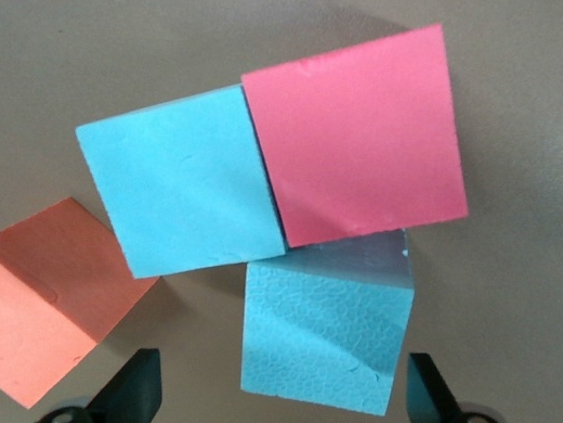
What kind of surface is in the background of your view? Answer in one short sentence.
It is a plain, smooth grey surface.
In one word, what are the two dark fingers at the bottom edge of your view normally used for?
Gripping
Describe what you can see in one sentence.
I can see two light blue blocks, a pink block and an orange-red block close together on a plain grey surface, with two dark gripper fingers at the bottom edge.
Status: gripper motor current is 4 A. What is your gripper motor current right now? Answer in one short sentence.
My gripper motor current is 4 A.
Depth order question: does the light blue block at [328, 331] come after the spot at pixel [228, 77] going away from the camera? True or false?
False
